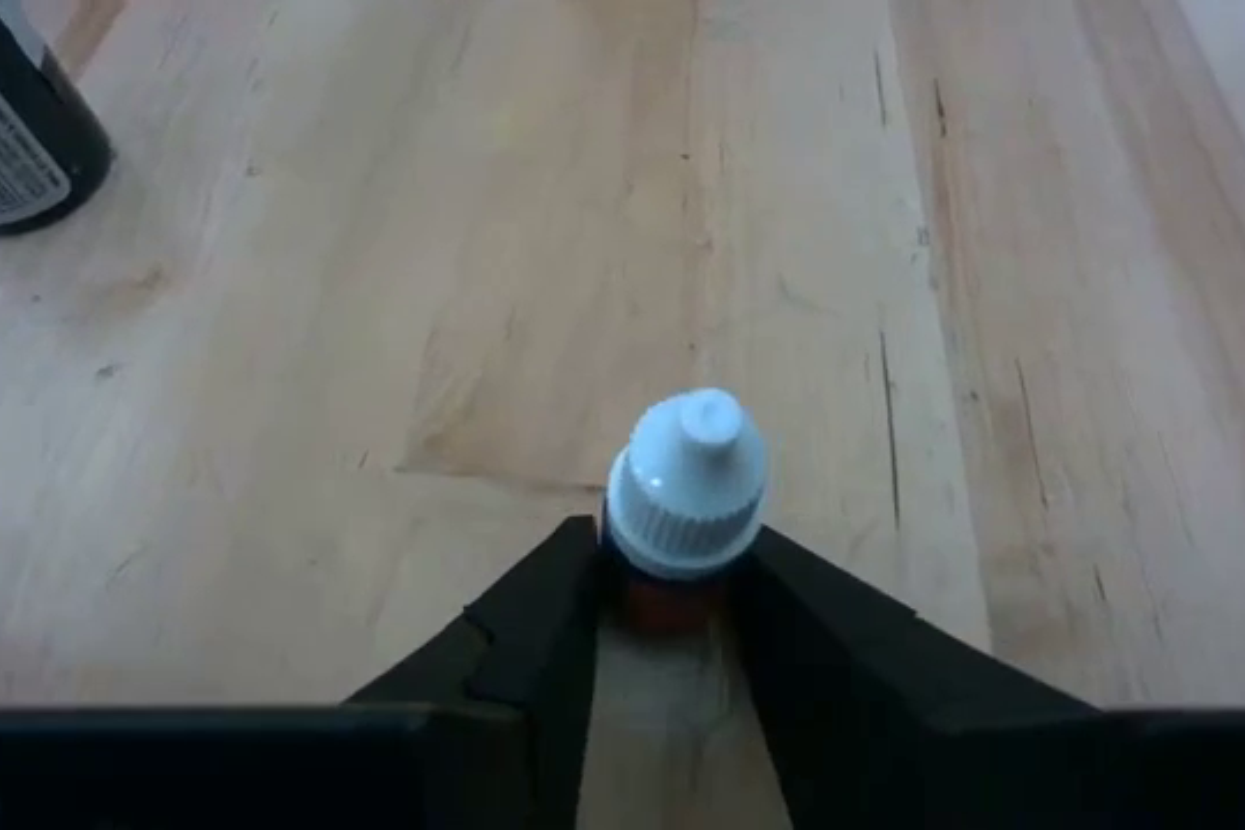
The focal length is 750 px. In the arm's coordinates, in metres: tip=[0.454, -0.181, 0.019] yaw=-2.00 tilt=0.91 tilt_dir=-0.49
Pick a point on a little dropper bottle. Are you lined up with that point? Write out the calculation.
Little dropper bottle: at (685, 489)
Spot straight below the gripper: (667, 552)
Offset right in the image ≈ -0.003 m
Offset up in the image ≈ -0.006 m (measured in the arm's xy plane; from this camera angle, the point appears above the landing spot)
Image right, in the arm's axes = (cos(yaw), sin(yaw)) = (cos(-2.00), sin(-2.00)) = (-0.416, -0.909)
Image up, in the arm's axes = (-sin(yaw), cos(yaw)) = (0.909, -0.416)
Move = offset right × image right + offset up × image up = -0.003 × (-0.416, -0.909) + (-0.006) × (0.909, -0.416) = (-0.004, 0.005) m
Target = tip + move = (0.454, -0.181) + (-0.004, 0.005) = (0.450, -0.176) m
Distance to move = √((-0.004)² + 0.005²) = 0.006 m
Lined up (within 0.02 m)? 0.006 < 0.02, so yes
